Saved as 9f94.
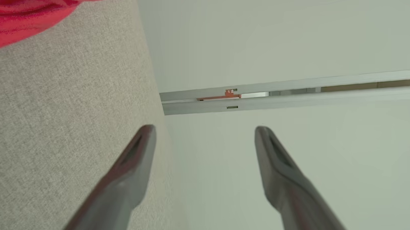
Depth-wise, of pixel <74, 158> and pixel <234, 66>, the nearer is pixel <74, 158>.
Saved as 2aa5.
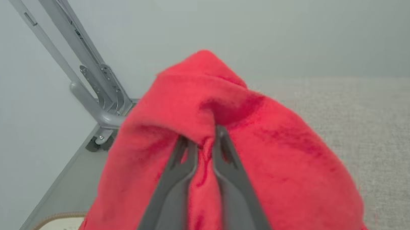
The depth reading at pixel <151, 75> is 80.8 cm.
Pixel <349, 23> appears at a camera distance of 53.3 cm.
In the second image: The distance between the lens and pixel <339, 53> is 58.5 cm.
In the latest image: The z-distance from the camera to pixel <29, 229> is 62.5 cm.
